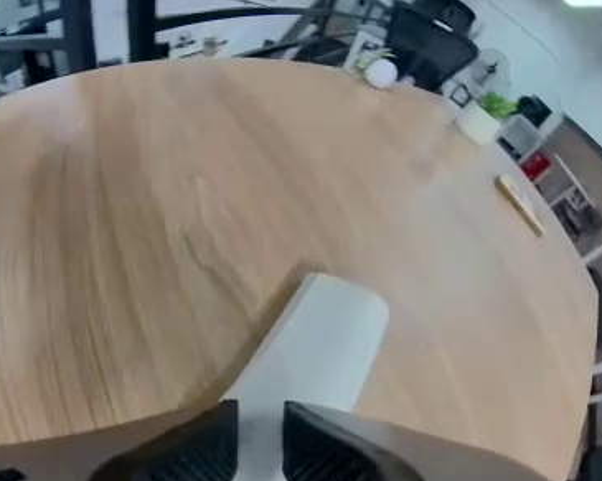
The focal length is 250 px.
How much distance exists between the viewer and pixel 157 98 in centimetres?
25.6

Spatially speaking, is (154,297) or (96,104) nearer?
(154,297)

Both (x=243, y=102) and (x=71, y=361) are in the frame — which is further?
(x=243, y=102)

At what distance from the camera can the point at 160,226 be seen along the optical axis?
6.35 inches

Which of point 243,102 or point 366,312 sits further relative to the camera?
point 243,102

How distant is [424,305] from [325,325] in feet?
0.340

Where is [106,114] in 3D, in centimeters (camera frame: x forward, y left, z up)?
(21.5, 20.4, 14.7)

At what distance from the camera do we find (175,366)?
11.5cm

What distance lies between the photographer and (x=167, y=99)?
0.846 ft

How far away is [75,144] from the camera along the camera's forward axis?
0.587 feet

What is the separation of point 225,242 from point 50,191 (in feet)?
0.509

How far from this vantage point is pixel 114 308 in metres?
0.119

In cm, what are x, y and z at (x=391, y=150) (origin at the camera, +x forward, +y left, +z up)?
(34.4, -12.7, 12.7)

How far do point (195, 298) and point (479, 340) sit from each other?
0.248 metres

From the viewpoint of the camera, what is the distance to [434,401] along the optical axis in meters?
0.152

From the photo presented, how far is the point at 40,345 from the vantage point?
0.293 feet

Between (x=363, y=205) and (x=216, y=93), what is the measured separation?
9.21 inches
